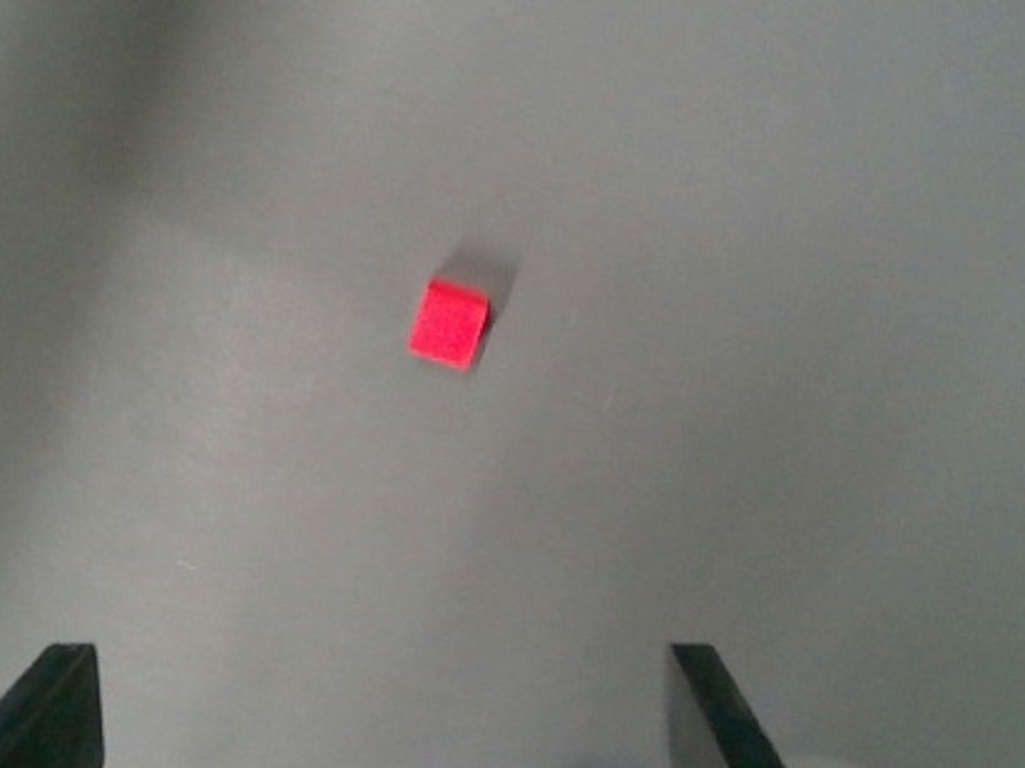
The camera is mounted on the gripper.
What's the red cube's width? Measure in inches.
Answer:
approx. 1.5 inches
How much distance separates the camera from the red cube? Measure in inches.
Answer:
approx. 21.9 inches
